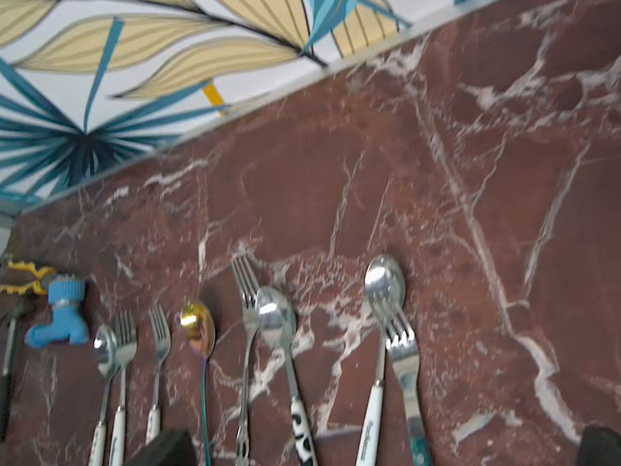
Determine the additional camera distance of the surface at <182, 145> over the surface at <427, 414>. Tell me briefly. About 11.3 inches further away.
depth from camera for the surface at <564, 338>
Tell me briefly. Around 10.1 inches.
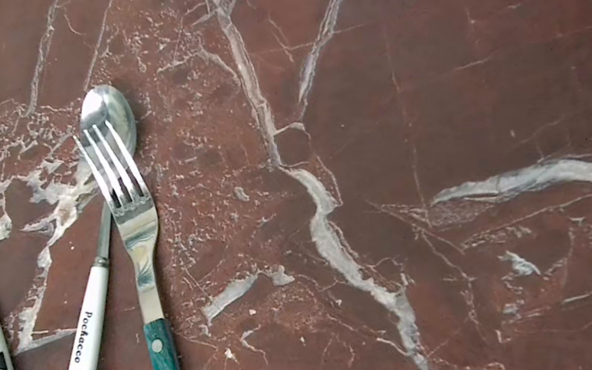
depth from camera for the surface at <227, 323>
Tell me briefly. Around 9.8 inches.
